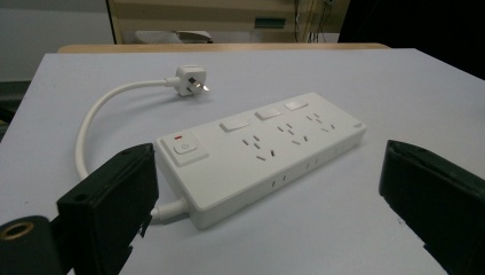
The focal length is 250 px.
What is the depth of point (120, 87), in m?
0.261
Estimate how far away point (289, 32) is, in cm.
168.5
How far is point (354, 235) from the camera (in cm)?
19.8
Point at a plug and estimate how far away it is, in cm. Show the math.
Pixel: (191, 73)
Edges: (189, 66), (192, 94)
Size in the image = sqrt((192 - 189)^2 + (94 - 66)^2) = 28 px
Actual size: about 3.6 cm
Distance from the camera = focal length * actual size / size in the image = 250 * 3.6 / 28 = 32.1 cm
